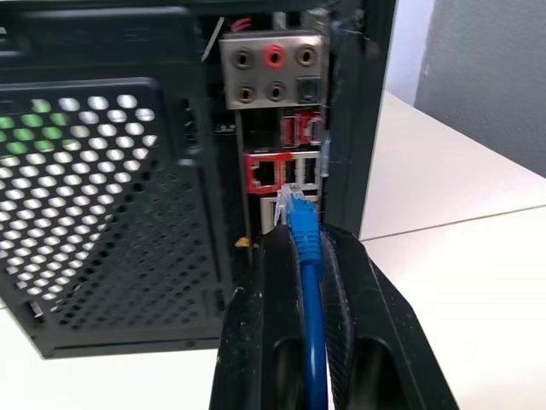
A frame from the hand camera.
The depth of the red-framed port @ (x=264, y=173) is 15.3 cm.
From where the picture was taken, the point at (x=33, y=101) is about 12.4 cm away.
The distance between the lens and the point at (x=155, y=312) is 19.7 cm.
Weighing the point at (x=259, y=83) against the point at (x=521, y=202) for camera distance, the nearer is the point at (x=259, y=83).
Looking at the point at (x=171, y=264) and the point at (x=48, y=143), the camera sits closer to the point at (x=48, y=143).
